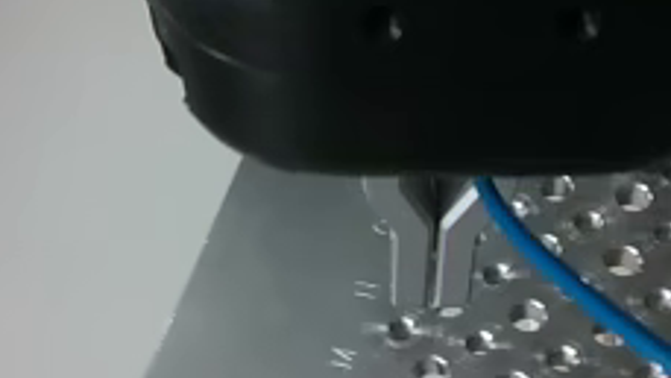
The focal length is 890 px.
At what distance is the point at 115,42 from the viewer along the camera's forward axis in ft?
1.016

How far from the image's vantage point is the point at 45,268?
0.259m

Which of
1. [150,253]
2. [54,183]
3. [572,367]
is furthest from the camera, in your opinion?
[54,183]

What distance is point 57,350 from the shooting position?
24.2 cm

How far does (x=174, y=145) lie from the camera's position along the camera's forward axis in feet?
0.909

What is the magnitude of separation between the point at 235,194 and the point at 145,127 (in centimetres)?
4.4

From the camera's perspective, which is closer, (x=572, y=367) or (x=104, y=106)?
(x=572, y=367)

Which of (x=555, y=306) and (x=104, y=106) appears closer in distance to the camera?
(x=555, y=306)

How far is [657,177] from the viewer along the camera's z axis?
0.237 m

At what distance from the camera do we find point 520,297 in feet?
0.733

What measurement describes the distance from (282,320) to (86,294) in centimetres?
5.9

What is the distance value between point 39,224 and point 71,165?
0.072 ft

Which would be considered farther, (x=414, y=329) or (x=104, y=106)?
(x=104, y=106)

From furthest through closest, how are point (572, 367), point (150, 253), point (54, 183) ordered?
1. point (54, 183)
2. point (150, 253)
3. point (572, 367)

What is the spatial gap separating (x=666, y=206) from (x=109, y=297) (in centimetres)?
15.2

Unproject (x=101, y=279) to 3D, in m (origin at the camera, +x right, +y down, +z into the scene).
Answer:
(-0.066, 0.026, 0.252)

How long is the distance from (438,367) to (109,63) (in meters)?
0.159

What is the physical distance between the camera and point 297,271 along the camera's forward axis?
241 millimetres

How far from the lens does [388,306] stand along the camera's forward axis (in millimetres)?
229

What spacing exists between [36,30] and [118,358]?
0.139m

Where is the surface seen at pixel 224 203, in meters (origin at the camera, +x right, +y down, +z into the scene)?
(-0.032, 0.004, 0.259)

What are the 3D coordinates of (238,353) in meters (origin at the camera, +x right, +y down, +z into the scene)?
(-0.025, 0.043, 0.229)

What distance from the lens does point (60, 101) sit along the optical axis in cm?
29.8
